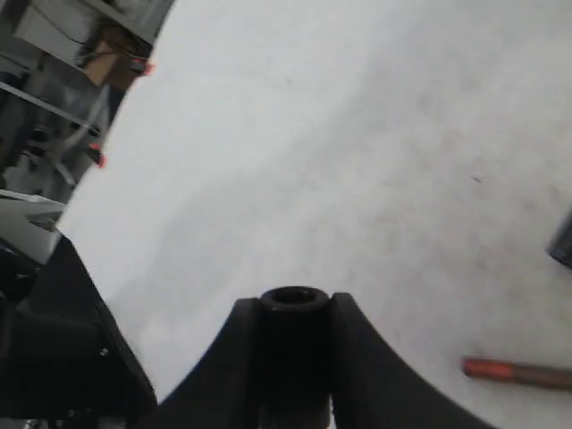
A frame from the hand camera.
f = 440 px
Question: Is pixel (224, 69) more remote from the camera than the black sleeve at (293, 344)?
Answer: yes

